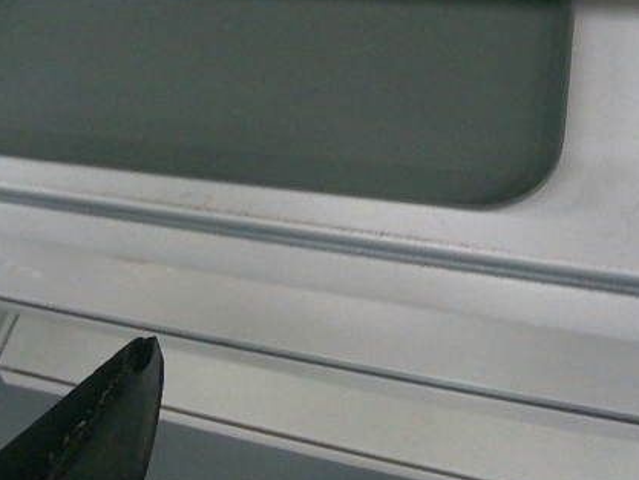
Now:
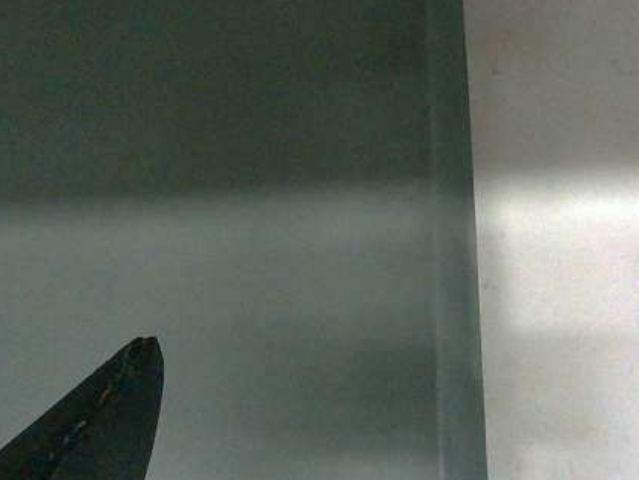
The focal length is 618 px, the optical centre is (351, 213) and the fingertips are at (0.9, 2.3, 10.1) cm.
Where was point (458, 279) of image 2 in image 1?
[561, 42]
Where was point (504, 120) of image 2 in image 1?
out of view
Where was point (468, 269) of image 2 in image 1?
[567, 38]
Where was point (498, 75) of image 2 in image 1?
out of view
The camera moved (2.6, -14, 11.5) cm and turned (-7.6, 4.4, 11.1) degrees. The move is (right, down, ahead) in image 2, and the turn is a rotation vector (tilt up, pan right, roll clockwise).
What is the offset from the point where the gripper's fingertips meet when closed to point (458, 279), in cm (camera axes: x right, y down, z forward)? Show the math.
Same point in image 1: (561, 42)
Lens distortion: small
With the camera's turn undone = (561, 42) rotated by (7.6, -4.4, -11.1) degrees = (473, -80)
Parallax in y = -80 - 279 = -359 px
Pixels from centre = -80 - 213 = -293 px
Depth = (focal length * move down - pixels from centre * move ahead) / parallax = (618 * (-14) - (-293) * 11.5) / (-359) = (-8652 - (-3369.5)) / (-359) = -5282.5 / (-359) = 14.7 cm
Right of the camera = (x - centre x) * depth / focal length = (458 - 351) * 14.7 / 618 = 2.5 cm
Down from the camera = (y - centre y) * depth / focal length = (279 - 213) * 14.7 / 618 = 1.6 cm
Offset = (right, down, depth) - fingertips = (2.5, 1.6, 14.7) - (0.9, 2.3, 10.1) = (1.6, -0.7, 4.6) cm
Between the fingers? no
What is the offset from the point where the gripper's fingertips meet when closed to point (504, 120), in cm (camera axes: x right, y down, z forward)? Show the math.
Same point in image 1: out of view, so can't triangulate
Estimated depth: about 16.1 cm
Right of the camera = (x - centre x) * depth / focal length = (504 - 351) * 16.1 / 618 = 4.0 cm
Down from the camera = (y - centre y) * depth / focal length = (120 - 213) * 16.1 / 618 = -2.4 cm
Offset = (right, down, depth) - fingertips = (4.0, -2.4, 16.1) - (0.9, 2.3, 10.1) = (3.1, -4.7, 6.0) cm
Between the fingers? no
